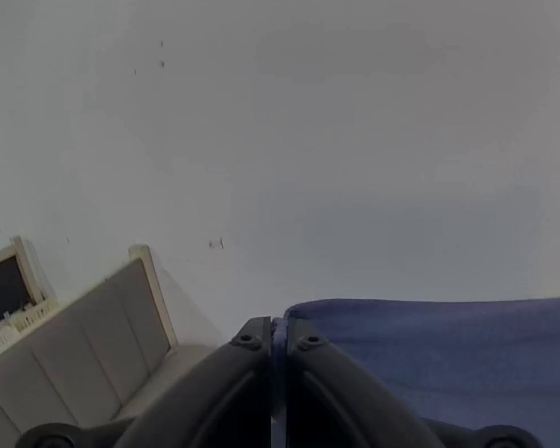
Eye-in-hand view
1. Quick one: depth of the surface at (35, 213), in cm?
Approximately 119.2cm
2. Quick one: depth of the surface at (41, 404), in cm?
Approximately 55.5cm
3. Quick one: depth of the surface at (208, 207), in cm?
Approximately 91.0cm
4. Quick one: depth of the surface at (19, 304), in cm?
Approximately 123.7cm
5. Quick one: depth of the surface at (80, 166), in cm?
Approximately 100.8cm
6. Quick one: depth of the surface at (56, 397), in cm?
Approximately 60.2cm
